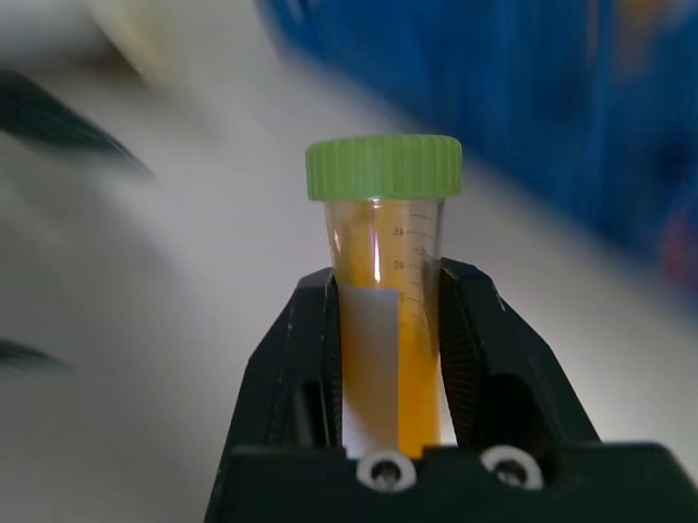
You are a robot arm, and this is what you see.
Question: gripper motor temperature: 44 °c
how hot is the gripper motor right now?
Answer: the gripper motor is at 44 °c.

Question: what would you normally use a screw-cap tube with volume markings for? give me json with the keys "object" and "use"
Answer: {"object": "screw-cap tube", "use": "holding, measuring and storing samples or liquids"}

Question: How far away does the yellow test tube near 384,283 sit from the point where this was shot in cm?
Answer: About 8.5 centimeters

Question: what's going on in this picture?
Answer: a black two-fingered gripper is holding a clear, capped tube that looks yellow inside, over a blurry pale surface with something blue in the background.

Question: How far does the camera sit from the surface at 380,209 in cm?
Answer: About 8.2 centimeters

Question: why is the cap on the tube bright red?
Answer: it's not red, it's green

